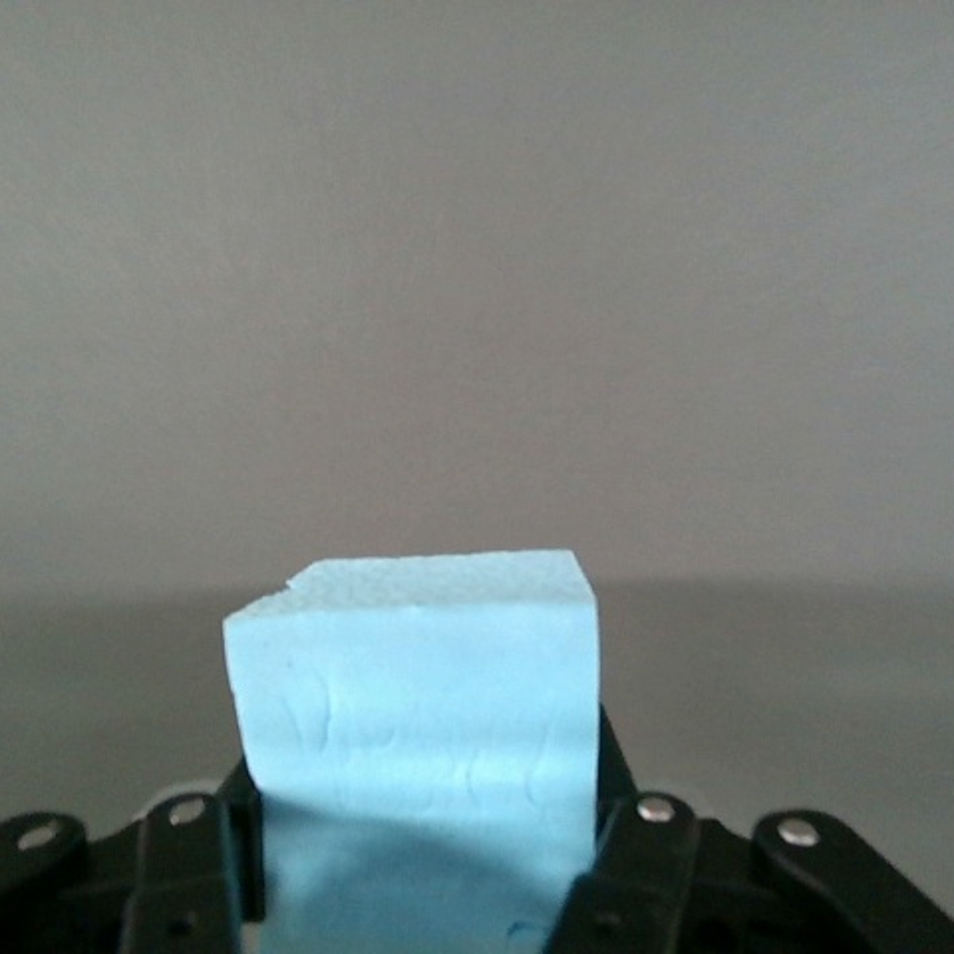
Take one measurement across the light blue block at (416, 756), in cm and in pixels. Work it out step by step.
True size ≈ 6.3 cm
Edge pixels: (248, 764), (598, 749)
Size in the image = √((598 - 248)² + (764 - 749)²) = 350 px
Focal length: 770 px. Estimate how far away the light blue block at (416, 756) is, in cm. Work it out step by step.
Depth = focal length · true size / size in the image = 770 · 6.3 / 350 = 13.9 cm
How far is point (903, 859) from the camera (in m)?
0.30
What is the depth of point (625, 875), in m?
0.10
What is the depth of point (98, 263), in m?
0.29
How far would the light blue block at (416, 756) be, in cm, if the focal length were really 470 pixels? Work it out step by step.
Depth = focal length · true size / size in the image = 470 · 6.3 / 350 = 8.5 cm
